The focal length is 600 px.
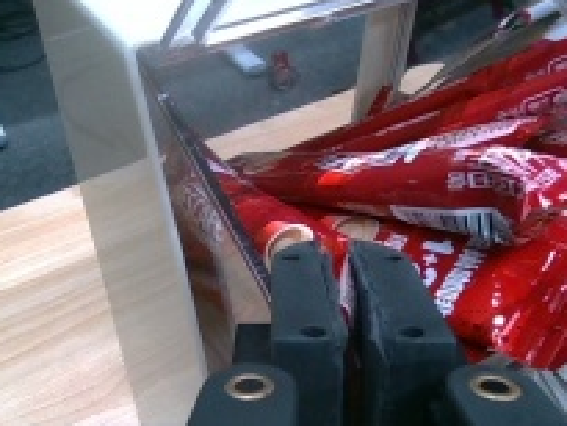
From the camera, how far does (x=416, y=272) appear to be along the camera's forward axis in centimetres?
9.4

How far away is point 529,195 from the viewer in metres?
0.101

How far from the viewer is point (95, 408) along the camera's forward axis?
1.066ft

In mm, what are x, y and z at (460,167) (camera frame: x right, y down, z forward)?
(32, -8, 111)

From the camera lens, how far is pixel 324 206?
0.444 feet

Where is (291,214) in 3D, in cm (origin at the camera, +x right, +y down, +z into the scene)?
(0.2, 0.0, 13.3)

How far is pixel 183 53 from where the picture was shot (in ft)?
0.376

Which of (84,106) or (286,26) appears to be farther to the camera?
(84,106)

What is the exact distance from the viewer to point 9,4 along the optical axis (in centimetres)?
199.7

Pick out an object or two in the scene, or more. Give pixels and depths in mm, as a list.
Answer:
- red sachets (521,203): 101 mm

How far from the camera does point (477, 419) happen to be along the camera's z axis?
2.51 inches

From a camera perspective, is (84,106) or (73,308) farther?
(73,308)

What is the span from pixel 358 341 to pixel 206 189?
1.87 inches

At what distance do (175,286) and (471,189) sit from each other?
77 mm

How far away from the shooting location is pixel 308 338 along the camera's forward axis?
7.6 cm

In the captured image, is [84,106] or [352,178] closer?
[352,178]

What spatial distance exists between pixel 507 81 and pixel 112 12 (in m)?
0.106
